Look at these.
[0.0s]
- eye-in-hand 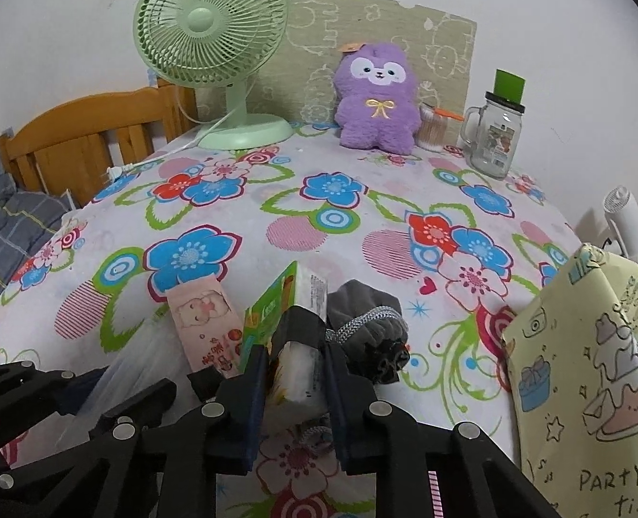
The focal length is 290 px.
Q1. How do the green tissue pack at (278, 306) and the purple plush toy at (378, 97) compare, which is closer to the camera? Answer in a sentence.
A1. The green tissue pack at (278, 306) and the purple plush toy at (378, 97) differ in depth, and the closer of them is the green tissue pack.

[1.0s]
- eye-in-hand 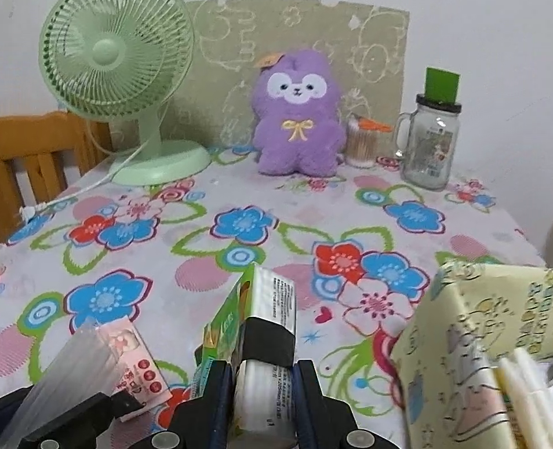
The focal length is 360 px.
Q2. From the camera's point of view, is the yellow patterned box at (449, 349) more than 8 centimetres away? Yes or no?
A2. yes

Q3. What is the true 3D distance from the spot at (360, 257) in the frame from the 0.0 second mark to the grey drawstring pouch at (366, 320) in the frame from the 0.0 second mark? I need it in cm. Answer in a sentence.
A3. The segment joining the spot at (360, 257) in the frame from the 0.0 second mark and the grey drawstring pouch at (366, 320) in the frame from the 0.0 second mark has a length of 10.0 centimetres.

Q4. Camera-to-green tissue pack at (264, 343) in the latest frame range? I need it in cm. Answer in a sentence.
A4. The camera is separated from the green tissue pack at (264, 343) in the latest frame by 11.5 centimetres.

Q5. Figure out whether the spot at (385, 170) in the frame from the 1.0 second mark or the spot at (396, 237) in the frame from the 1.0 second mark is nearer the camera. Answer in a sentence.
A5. From the camera's viewpoint, the closer of the spot at (396, 237) in the frame from the 1.0 second mark and the spot at (385, 170) in the frame from the 1.0 second mark is the spot at (396, 237) in the frame from the 1.0 second mark.

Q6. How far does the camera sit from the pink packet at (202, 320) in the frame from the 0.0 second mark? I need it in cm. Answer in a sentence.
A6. The distance between the lens and the pink packet at (202, 320) in the frame from the 0.0 second mark is 16.8 centimetres.

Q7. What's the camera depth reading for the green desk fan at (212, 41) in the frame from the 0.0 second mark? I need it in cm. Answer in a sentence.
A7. The image puts the green desk fan at (212, 41) in the frame from the 0.0 second mark at a depth of 27.5 centimetres.

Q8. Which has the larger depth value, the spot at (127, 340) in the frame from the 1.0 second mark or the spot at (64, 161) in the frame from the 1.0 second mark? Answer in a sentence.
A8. Of the spot at (127, 340) in the frame from the 1.0 second mark and the spot at (64, 161) in the frame from the 1.0 second mark, the one with the larger depth is the spot at (64, 161) in the frame from the 1.0 second mark.

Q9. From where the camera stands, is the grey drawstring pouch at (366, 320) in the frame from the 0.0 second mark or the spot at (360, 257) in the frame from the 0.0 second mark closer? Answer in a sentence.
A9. Between the spot at (360, 257) in the frame from the 0.0 second mark and the grey drawstring pouch at (366, 320) in the frame from the 0.0 second mark, the nearer to the camera turns out to be the grey drawstring pouch at (366, 320) in the frame from the 0.0 second mark.

